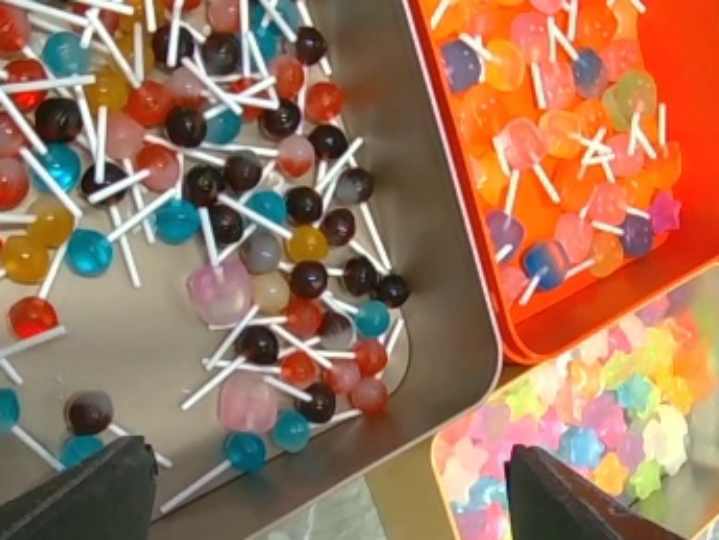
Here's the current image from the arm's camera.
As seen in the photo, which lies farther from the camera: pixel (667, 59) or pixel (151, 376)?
pixel (667, 59)
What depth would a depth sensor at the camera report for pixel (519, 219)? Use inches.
14.4 in
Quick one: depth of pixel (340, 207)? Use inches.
12.4 in
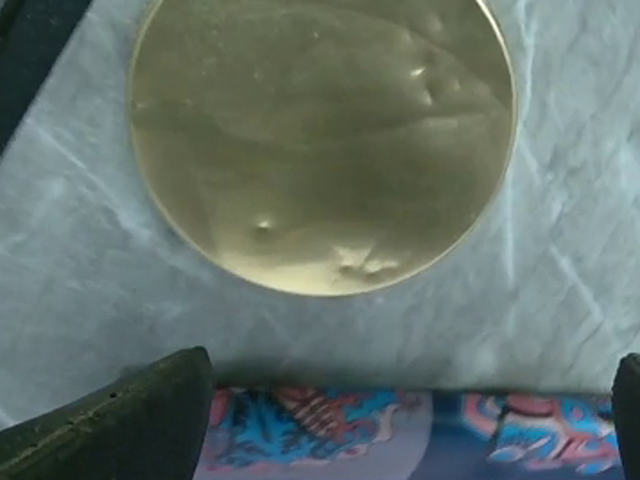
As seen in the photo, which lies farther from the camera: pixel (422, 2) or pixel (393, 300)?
pixel (393, 300)
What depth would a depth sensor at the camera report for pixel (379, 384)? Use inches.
7.8 in
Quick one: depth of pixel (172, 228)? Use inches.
6.9 in
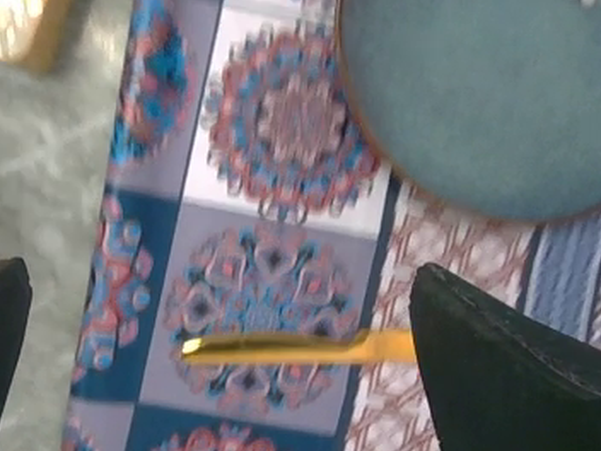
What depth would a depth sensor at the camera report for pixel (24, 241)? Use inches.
14.3 in
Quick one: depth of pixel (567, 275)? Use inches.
16.3 in
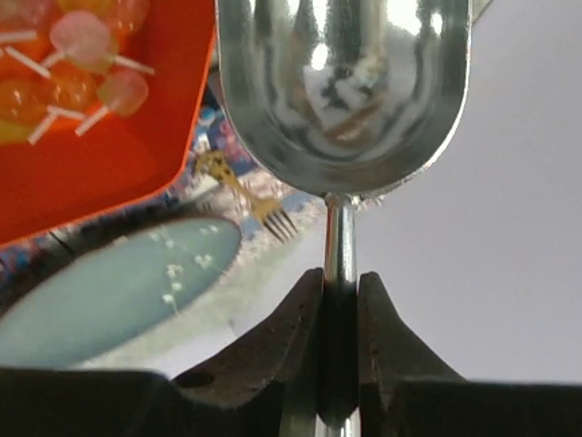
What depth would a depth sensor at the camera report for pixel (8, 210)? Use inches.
10.2 in
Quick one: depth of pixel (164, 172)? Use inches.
11.1 in
